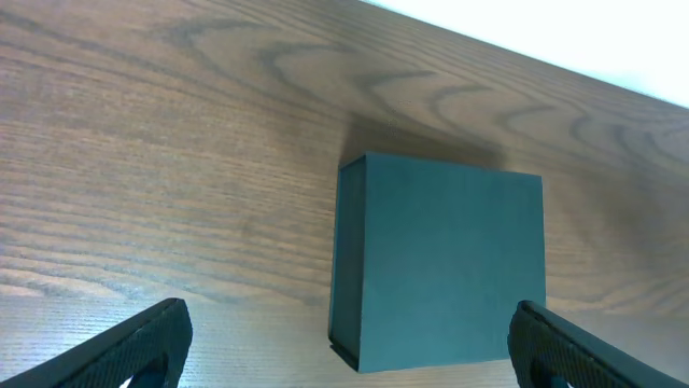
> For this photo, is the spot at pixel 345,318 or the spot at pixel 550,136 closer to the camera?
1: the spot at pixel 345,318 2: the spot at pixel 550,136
1
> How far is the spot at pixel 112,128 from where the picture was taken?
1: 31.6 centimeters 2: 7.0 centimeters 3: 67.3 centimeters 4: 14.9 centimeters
1
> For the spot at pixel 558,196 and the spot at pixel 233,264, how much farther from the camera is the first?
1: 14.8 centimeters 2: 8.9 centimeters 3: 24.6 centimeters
1
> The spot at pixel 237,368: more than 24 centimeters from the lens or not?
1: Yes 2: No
1
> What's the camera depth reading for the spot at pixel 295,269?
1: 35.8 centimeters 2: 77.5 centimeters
1
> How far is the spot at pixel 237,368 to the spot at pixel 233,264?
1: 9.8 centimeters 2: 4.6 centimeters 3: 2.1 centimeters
1
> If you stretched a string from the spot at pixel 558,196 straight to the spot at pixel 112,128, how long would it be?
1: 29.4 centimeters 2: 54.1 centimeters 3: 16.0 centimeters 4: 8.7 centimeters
2
